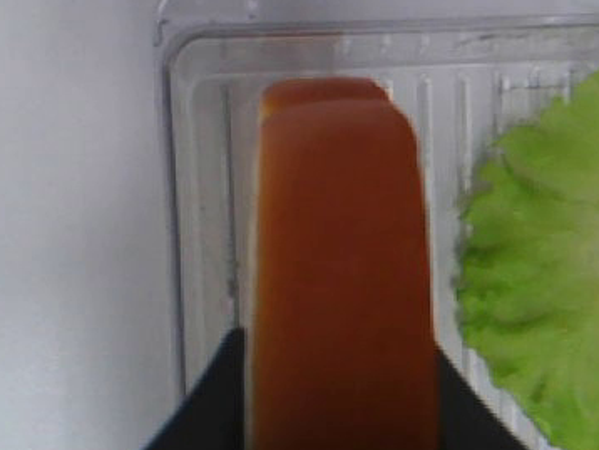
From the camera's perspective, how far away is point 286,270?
0.266 feet

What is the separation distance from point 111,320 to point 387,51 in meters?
0.103

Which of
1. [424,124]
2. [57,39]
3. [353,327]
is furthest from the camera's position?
[424,124]

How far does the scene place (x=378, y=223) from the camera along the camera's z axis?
82 mm

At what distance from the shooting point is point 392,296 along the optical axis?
8.1 cm

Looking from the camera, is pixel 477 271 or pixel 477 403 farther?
pixel 477 271

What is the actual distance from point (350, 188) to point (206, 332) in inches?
5.83

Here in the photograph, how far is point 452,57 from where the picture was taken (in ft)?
0.743

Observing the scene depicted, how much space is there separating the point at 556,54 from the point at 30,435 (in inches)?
6.91

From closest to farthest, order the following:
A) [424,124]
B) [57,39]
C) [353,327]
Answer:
1. [353,327]
2. [57,39]
3. [424,124]

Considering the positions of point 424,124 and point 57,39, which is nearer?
point 57,39

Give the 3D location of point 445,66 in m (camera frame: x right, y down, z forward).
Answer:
(0.041, -0.044, 0.227)

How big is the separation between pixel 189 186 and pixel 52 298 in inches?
1.77

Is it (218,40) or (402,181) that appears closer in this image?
(402,181)

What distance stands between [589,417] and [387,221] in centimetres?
17.2

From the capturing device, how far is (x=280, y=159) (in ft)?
0.279

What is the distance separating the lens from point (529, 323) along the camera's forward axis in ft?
0.756

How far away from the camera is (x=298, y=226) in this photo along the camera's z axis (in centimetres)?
8.2

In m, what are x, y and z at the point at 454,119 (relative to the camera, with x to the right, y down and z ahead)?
(0.044, -0.030, 0.229)

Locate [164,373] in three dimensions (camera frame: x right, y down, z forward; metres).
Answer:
(-0.036, 0.039, 0.224)

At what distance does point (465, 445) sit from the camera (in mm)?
86

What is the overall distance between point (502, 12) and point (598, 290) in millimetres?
81

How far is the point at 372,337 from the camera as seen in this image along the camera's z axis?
0.262 ft
